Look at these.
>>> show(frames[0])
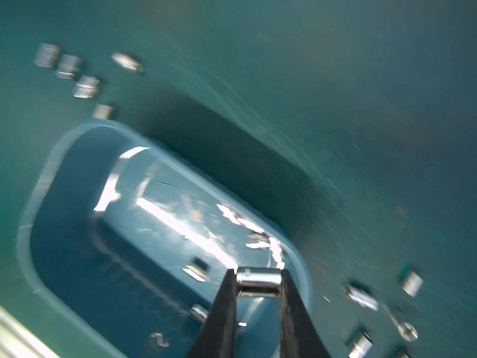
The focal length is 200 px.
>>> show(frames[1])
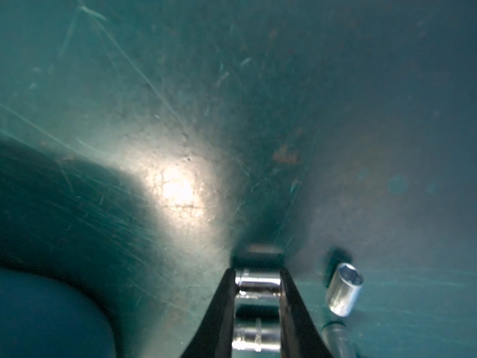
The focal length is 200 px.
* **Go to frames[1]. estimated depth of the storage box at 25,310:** 87 millimetres.
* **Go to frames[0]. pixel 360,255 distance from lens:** 206 millimetres.
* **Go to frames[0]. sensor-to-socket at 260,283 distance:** 90 millimetres.
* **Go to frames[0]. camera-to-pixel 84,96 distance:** 244 millimetres.
